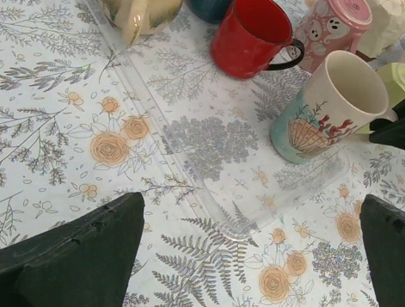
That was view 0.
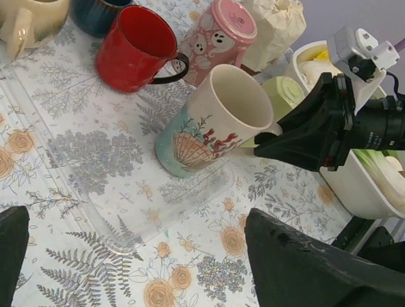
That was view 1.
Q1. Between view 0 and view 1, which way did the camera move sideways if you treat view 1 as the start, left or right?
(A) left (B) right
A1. (A) left

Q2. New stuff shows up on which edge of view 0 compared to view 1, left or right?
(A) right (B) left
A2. (B) left

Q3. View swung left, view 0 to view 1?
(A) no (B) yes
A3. (A) no

